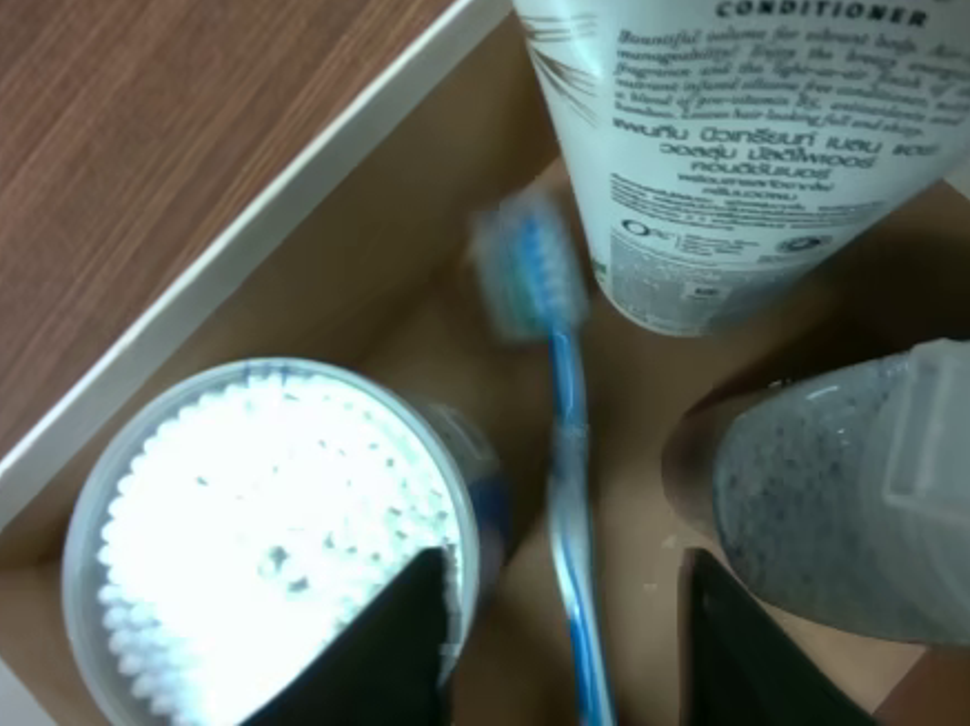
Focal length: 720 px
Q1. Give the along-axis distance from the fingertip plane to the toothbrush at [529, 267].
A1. 13.3 cm.

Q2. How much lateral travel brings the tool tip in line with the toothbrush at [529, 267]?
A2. 1.3 cm left.

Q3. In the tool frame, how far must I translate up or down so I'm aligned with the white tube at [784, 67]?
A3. 6.4 cm up.

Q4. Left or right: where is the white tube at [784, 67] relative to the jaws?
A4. Right.

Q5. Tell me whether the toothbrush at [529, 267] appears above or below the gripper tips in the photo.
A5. Above.

